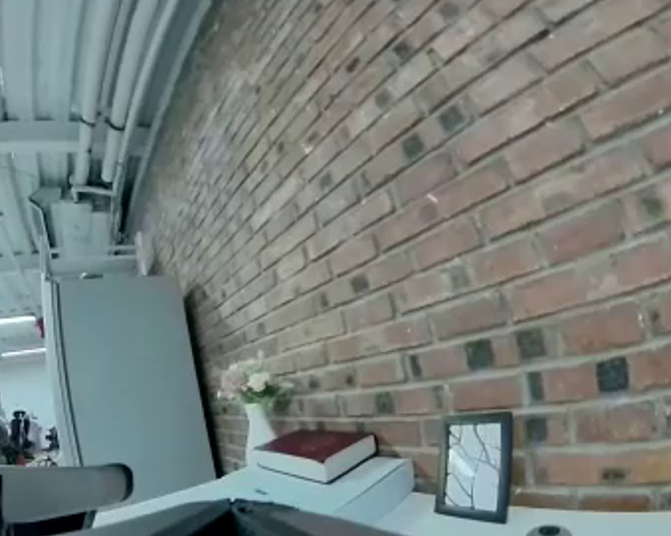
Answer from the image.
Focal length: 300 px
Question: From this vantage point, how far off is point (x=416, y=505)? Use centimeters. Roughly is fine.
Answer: It's about 42 centimeters away.

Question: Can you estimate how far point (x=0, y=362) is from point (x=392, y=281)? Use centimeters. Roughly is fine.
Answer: approx 482 centimeters

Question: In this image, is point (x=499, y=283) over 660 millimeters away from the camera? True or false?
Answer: false

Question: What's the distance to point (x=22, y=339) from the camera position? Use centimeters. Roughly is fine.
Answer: I'd estimate 248 centimeters.

